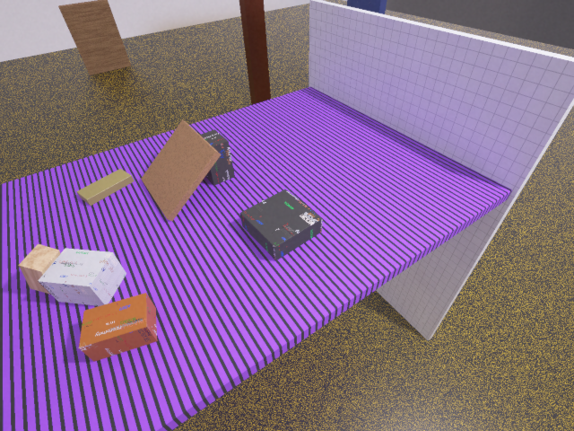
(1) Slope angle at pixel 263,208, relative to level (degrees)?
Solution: 0°
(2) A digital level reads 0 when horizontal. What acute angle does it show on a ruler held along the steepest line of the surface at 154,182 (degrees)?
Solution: 38°
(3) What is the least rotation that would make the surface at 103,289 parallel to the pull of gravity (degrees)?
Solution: 0°
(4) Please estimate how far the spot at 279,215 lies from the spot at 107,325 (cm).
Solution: 31.8 centimetres
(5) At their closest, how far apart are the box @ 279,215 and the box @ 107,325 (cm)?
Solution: 20.4 centimetres
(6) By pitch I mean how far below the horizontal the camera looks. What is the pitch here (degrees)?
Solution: 44°
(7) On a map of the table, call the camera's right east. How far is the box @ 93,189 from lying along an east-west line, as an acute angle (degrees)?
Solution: 51°
